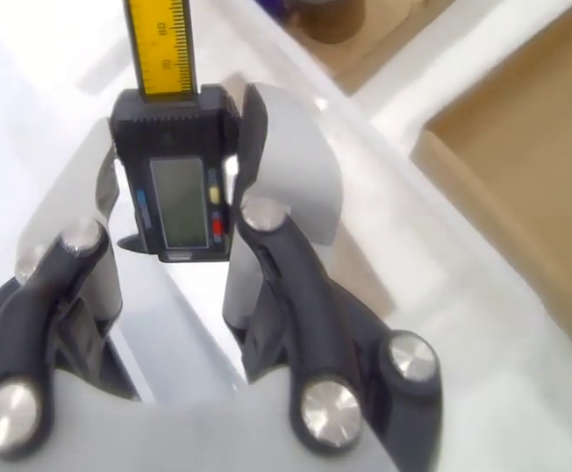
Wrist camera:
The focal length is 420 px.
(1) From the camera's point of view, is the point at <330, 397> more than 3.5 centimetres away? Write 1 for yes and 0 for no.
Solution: 1
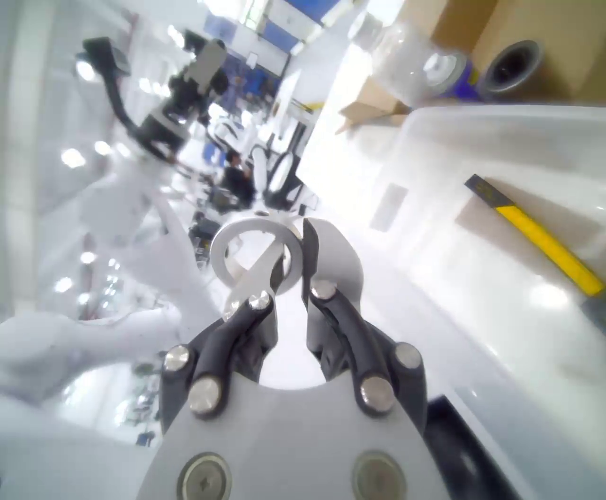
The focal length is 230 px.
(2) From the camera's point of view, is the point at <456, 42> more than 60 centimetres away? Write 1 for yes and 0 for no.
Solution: 0
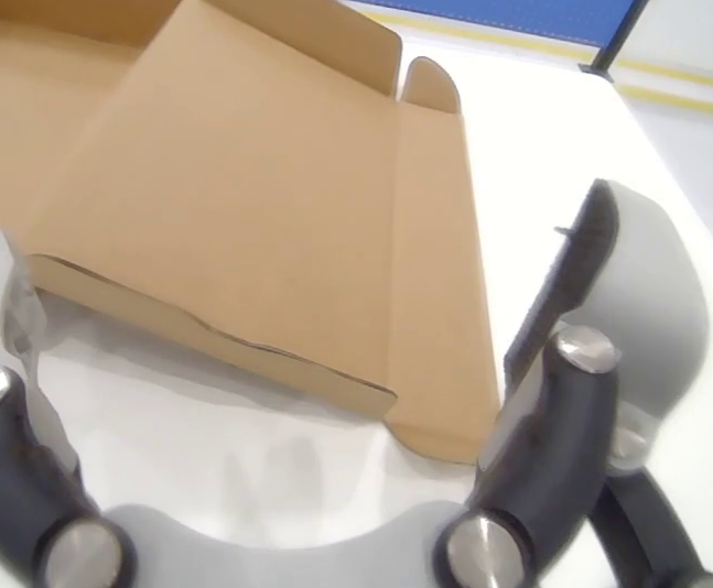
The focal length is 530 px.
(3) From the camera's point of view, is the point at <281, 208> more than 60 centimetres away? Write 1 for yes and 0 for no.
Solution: 0
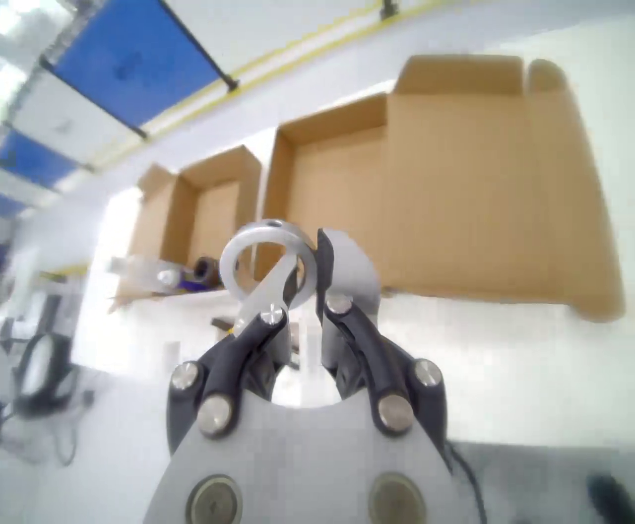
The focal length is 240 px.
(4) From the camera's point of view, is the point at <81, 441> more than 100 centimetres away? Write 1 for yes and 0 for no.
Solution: 1
